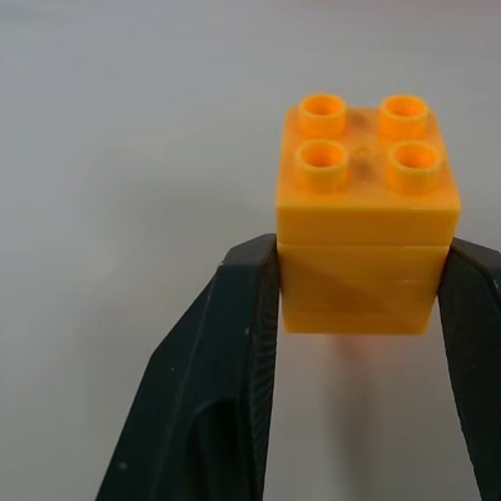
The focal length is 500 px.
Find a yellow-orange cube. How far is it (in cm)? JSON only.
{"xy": [367, 213], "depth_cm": 8.4}
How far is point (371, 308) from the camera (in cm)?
10.2
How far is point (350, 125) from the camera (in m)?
0.099
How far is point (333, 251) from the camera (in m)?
0.090
